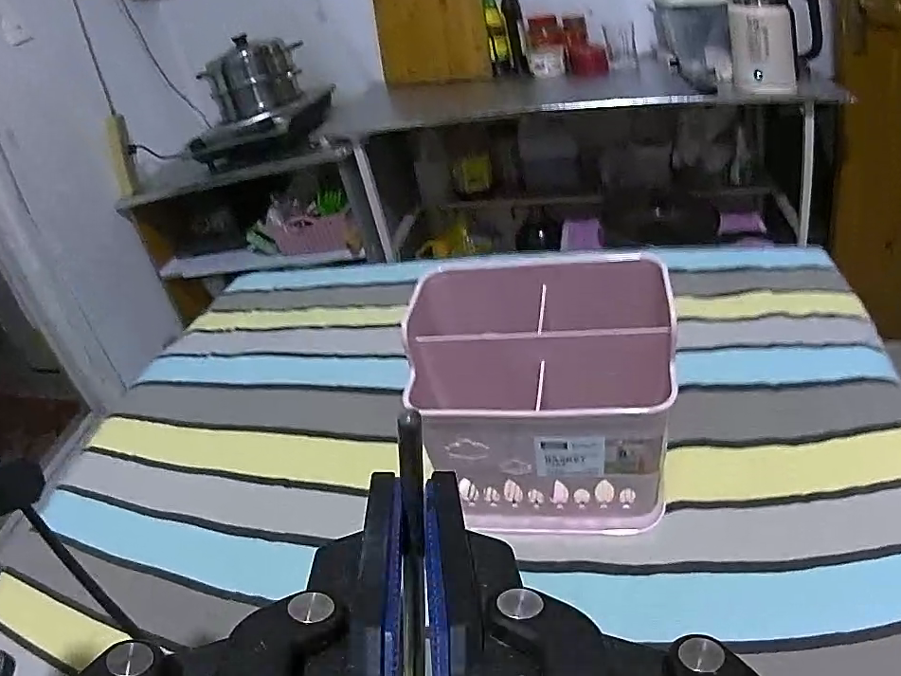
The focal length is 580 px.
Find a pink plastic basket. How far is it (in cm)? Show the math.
Location: (544, 387)
Endpoints: (539, 260), (539, 530)
Apparent size = 530 − 260 = 270 px
True size ≈ 16.7 cm
Depth = focal length × true size / apparent size = 580 × 16.7 / 270 = 35.9 cm
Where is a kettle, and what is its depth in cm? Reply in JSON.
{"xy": [765, 48], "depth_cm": 85.8}
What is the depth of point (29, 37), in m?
1.12
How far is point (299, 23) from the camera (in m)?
1.52
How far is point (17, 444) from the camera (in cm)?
180.8
